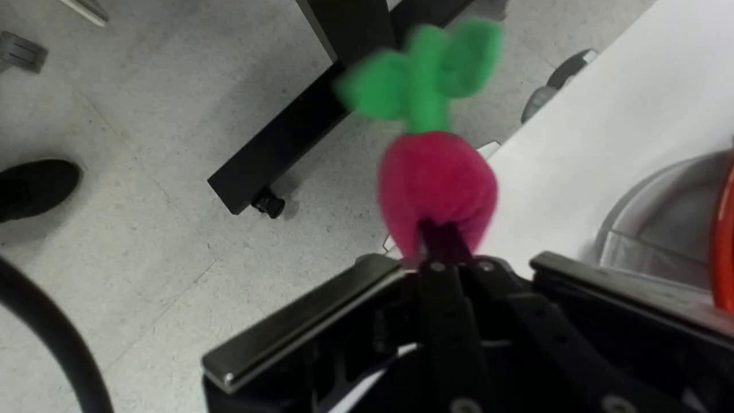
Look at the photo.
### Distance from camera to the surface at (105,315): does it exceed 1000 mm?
no

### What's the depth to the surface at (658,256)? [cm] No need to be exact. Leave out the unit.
18

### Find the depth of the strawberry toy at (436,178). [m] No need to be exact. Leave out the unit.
0.16

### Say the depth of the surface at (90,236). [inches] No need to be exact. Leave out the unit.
30

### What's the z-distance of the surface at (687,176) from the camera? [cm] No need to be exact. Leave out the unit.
19

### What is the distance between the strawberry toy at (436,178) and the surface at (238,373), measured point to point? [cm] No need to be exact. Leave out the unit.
10

